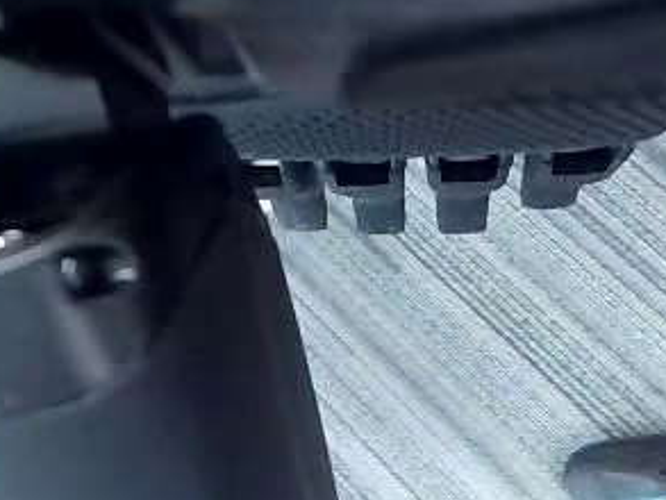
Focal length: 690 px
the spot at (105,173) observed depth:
2.2 inches
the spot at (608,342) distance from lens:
21.9 inches
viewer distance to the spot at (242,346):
2.4 inches
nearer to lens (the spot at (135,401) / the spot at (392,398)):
the spot at (135,401)
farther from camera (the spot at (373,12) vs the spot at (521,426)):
the spot at (521,426)
